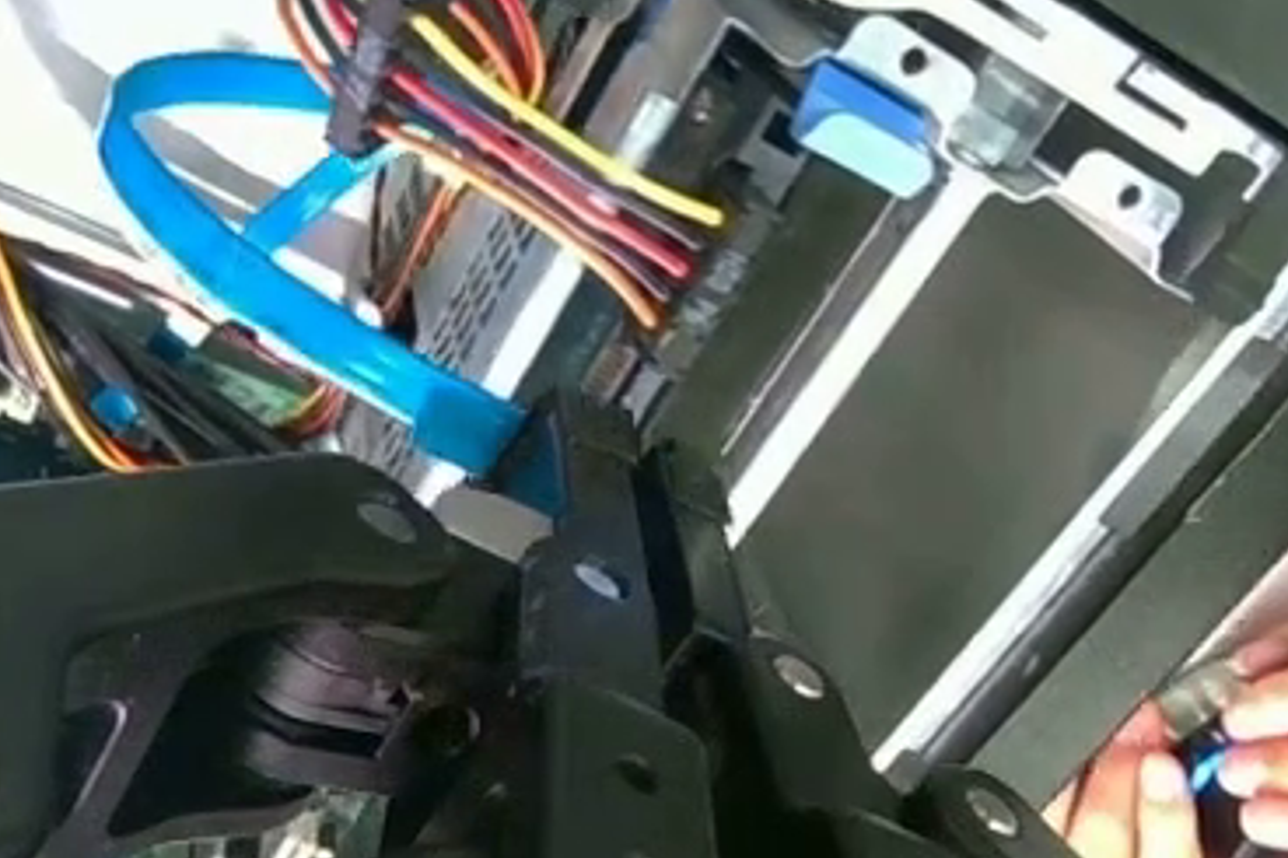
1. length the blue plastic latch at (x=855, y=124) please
1.8 centimeters.
